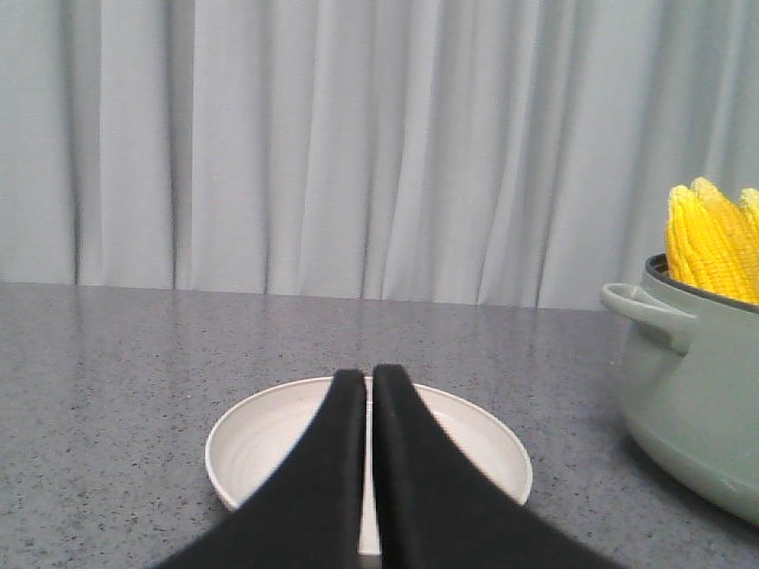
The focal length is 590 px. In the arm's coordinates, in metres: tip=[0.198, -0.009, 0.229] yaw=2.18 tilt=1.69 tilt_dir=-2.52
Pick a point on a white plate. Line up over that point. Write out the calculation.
White plate: at (254, 435)
Spot straight below the gripper: below the image
Offset right in the image ≈ -0.058 m
Offset up in the image ≈ 0.235 m
Image right, in the arm's axes = (cos(yaw), sin(yaw)) = (cos(2.18), sin(2.18)) = (-0.572, 0.820)
Image up, in the arm's axes = (-sin(yaw), cos(yaw)) = (-0.820, -0.572)
Move = offset right × image right + offset up × image up = -0.058 × (-0.572, 0.820) + 0.235 × (-0.820, -0.572) = (-0.160, -0.182) m
Target = tip + move = (0.198, -0.009) + (-0.160, -0.182) = (0.038, -0.191) m
Length of the move = √((-0.160)² + (-0.182)²) = 0.242 m
Already lined up (within 0.02 m)? 0.242 ≥ 0.02, so no
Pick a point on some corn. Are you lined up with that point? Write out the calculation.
Corn: at (713, 240)
Spot straight below the gripper: below the image
Offset right in the image ≈ 0.249 m
Offset up in the image ≈ 0.294 m
Image right, in the arm's axes = (cos(yaw), sin(yaw)) = (cos(2.18), sin(2.18)) = (-0.572, 0.820)
Image up, in the arm's axes = (-sin(yaw), cos(yaw)) = (-0.820, -0.572)
Move = offset right × image right + offset up × image up = 0.249 × (-0.572, 0.820) + 0.294 × (-0.820, -0.572) = (-0.384, 0.036) m
Target = tip + move = (0.198, -0.009) + (-0.384, 0.036) = (-0.186, 0.027) m
Length of the move = √((-0.384)² + 0.036²) = 0.386 m
Lined up (within 0.02 m)? 0.386 ≥ 0.02, so no
